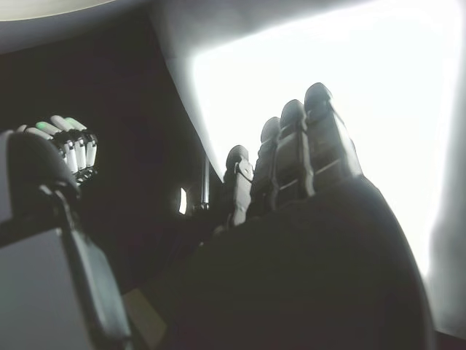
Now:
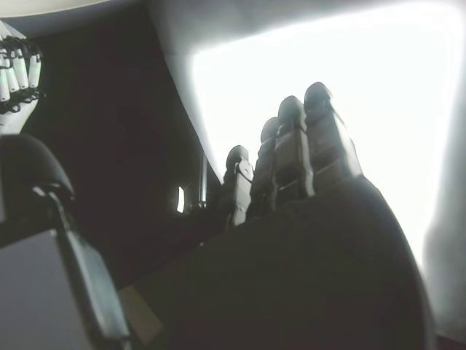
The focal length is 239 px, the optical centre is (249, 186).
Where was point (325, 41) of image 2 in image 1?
[322, 37]
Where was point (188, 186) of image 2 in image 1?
[191, 187]
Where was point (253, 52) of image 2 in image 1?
[251, 51]
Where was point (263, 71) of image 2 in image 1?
[261, 70]
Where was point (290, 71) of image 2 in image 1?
[289, 68]
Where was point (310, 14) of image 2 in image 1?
[306, 11]
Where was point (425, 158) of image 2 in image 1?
[427, 151]
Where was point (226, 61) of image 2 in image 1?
[225, 61]
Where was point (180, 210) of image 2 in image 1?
[183, 211]
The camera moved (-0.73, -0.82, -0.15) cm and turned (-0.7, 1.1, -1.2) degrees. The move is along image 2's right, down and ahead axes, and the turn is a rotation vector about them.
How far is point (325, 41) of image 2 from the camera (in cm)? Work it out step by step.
Same point in image 1: (322, 37)
Lens distortion: small
With the camera's turn undone = (322, 37) rotated by (0.7, -1.1, 1.2) degrees = (321, 35)
Parallax in y = 35 - 41 = -6 px, too small to triangulate
Depth by eye ≈ 38.3 cm
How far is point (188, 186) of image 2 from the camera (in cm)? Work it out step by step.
Same point in image 1: (191, 187)
Lens distortion: small
With the camera's turn undone = (191, 187) rotated by (0.7, -1.1, 1.2) degrees = (186, 183)
Parallax in y = 183 - 186 = -3 px, too small to triangulate
Depth by eye ≈ 74.6 cm
